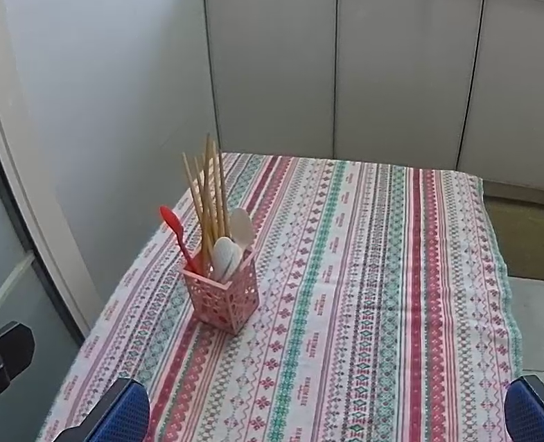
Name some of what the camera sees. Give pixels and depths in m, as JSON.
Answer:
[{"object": "patterned tablecloth", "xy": [341, 361], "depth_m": 0.528}, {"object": "pink perforated holder", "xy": [221, 302], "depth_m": 0.539}, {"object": "red spoon", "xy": [174, 229], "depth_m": 0.533}]

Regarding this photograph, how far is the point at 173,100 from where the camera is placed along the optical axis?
113.7 centimetres

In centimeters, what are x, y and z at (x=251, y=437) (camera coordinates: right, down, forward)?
(-3.0, 25.0, 45.2)

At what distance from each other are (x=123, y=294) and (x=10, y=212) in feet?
0.75

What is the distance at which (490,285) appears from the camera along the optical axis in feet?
1.99

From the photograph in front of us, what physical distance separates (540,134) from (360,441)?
3.740 feet

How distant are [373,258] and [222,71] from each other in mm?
902

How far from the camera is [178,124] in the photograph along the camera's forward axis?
3.903ft

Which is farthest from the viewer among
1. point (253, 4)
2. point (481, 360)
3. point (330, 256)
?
point (253, 4)

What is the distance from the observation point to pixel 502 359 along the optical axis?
19.46 inches

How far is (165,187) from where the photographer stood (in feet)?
3.83

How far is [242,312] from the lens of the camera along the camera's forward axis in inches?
22.63

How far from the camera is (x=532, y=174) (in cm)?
121.1

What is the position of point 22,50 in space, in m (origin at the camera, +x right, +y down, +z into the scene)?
(-0.433, -0.295, 0.599)

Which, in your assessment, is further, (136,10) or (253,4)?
(253,4)

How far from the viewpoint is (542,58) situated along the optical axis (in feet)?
3.24

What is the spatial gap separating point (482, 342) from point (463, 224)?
27.7 cm

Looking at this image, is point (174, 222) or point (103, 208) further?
point (103, 208)
